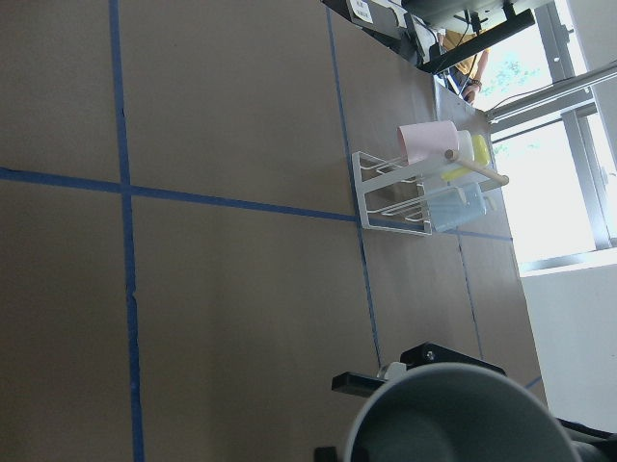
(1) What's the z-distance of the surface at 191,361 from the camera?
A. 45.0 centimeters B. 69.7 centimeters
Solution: A.
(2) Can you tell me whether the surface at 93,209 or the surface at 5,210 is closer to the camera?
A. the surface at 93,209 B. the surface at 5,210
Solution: B.
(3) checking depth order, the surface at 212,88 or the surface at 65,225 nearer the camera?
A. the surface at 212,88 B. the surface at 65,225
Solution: B.
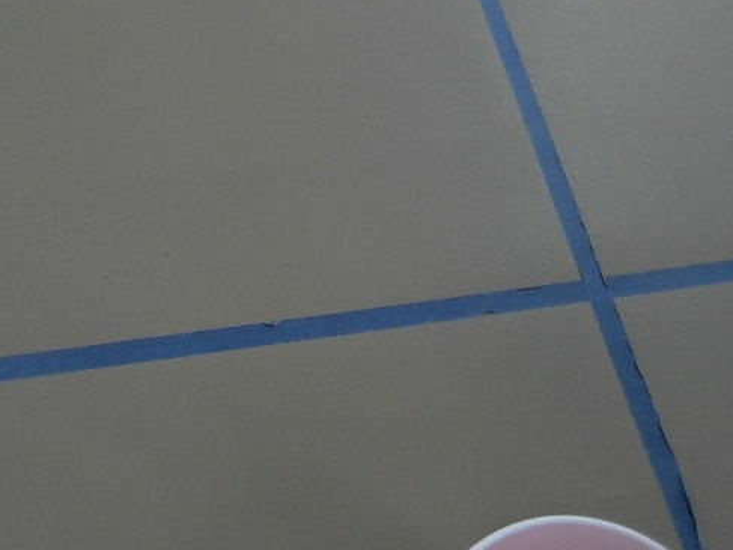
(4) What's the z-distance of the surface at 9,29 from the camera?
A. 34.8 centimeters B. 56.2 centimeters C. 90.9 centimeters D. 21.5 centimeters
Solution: A.
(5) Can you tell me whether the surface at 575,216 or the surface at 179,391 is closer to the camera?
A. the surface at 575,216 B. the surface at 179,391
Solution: B.
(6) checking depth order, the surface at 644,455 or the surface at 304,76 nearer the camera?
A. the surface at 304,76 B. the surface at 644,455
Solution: B.
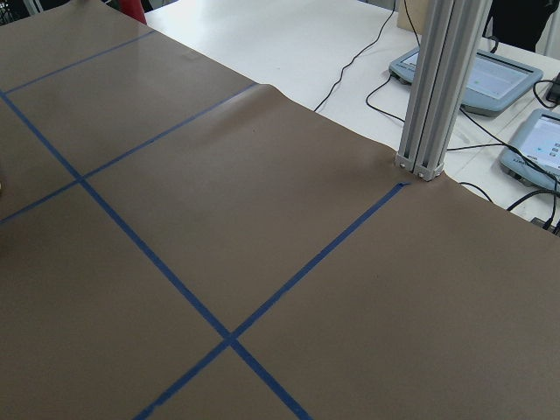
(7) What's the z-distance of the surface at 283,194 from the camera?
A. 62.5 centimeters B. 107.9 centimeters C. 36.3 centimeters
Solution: A.
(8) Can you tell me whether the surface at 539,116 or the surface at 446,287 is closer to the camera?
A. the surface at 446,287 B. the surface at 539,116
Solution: A.
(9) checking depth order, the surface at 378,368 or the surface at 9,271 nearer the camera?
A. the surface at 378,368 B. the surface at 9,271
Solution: A.
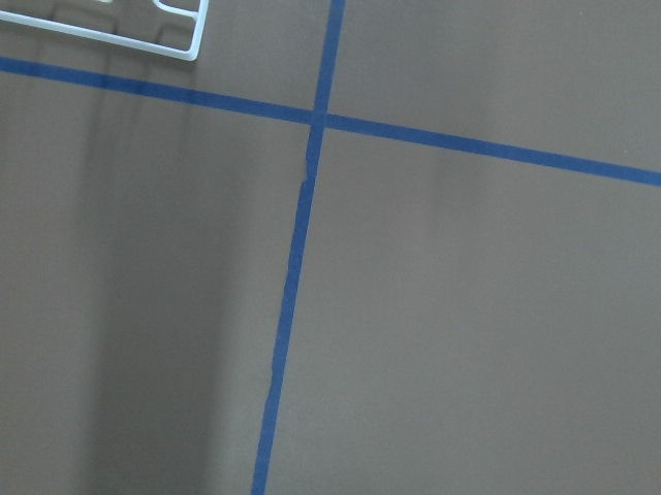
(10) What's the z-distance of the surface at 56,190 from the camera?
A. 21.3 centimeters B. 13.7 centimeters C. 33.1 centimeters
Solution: C.
